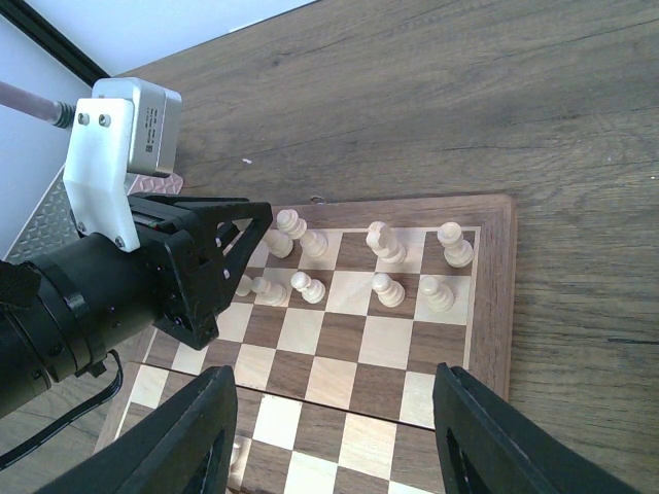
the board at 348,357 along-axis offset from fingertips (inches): 4.9
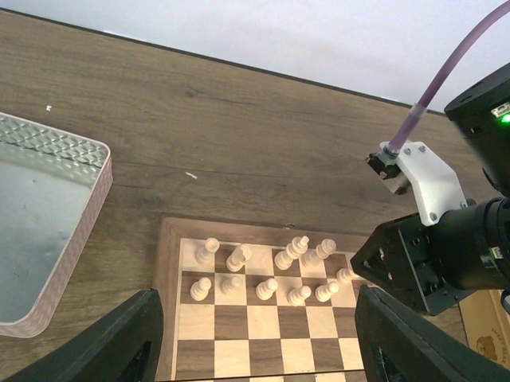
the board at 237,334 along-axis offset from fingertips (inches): 4.9
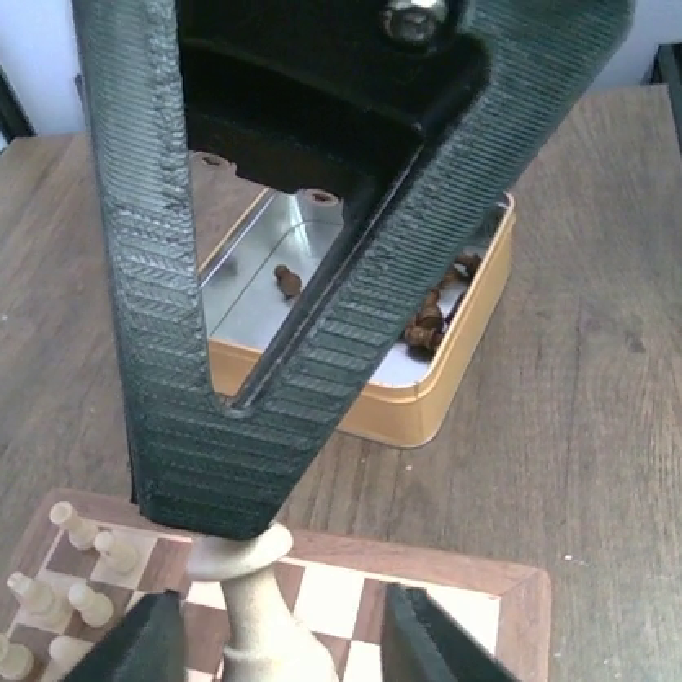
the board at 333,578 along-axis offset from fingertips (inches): 7.0
